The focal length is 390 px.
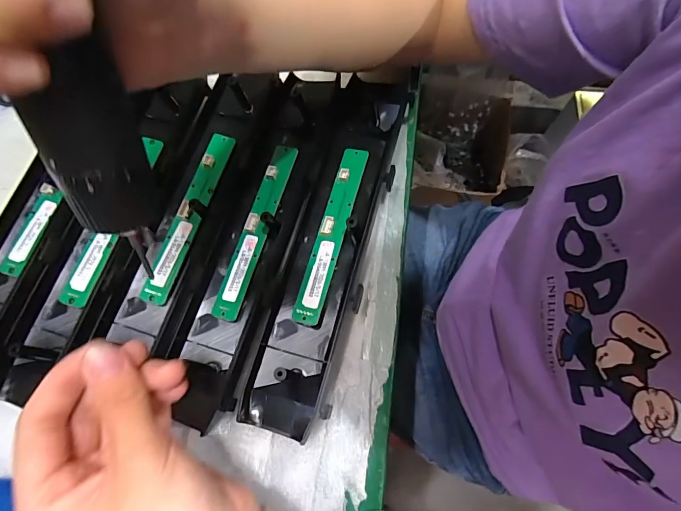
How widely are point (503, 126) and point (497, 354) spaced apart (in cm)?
84.5

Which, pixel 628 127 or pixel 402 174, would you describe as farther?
pixel 402 174

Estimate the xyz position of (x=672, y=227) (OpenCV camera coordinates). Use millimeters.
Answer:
(154, -13, 186)

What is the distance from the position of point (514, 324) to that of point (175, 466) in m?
0.27

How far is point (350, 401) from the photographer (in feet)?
0.85

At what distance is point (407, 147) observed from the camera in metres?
0.33

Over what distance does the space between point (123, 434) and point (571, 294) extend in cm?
26.1

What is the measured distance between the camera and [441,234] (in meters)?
0.50

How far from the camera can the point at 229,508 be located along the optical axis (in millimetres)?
169

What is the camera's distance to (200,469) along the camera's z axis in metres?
0.17

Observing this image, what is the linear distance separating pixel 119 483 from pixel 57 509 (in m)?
0.03

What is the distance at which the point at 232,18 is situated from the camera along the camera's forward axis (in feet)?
0.54

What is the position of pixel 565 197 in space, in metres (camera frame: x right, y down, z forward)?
(0.148, -0.038, 0.263)

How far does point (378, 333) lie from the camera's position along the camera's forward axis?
277mm

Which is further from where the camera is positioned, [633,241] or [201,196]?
[201,196]

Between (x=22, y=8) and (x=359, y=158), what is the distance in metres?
0.23

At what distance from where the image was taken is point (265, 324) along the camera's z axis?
0.26m

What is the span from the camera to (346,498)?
0.25 meters

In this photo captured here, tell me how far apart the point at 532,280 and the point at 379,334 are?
0.13m

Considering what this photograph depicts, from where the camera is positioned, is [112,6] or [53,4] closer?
[53,4]

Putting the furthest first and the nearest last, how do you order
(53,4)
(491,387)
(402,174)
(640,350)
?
1. (491,387)
2. (402,174)
3. (640,350)
4. (53,4)

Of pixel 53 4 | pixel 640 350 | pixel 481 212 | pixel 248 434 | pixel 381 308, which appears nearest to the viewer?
pixel 53 4

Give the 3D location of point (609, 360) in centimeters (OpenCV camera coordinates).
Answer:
(14.5, 5.7, 21.5)
